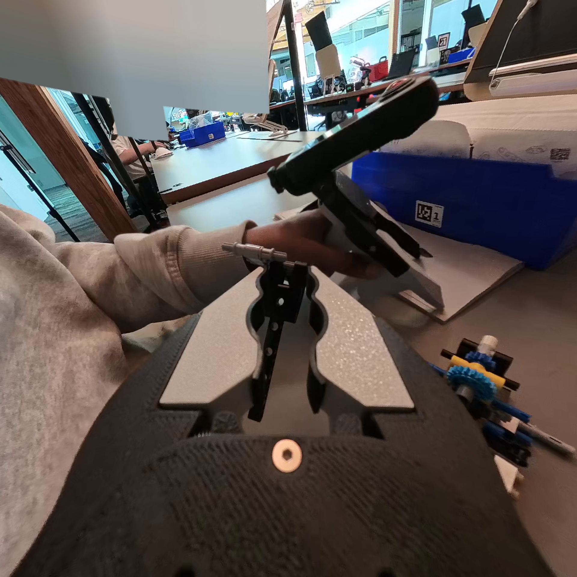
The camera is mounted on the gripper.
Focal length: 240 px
From the lens, the long black holed beam at pixel (271, 337) is about 148 mm away.
Judging by eye, the booklet at pixel (466, 273) is 263 mm from the camera.
The depth of the spot at (217, 147) minus the depth of the spot at (240, 161) comes out to 527 mm.
The spot at (207, 289) sits 246 mm from the camera.
Weighing the grey sleeve at pixel (93, 296) against the spot at (345, 305) for camera distance, the nearer is the spot at (345, 305).
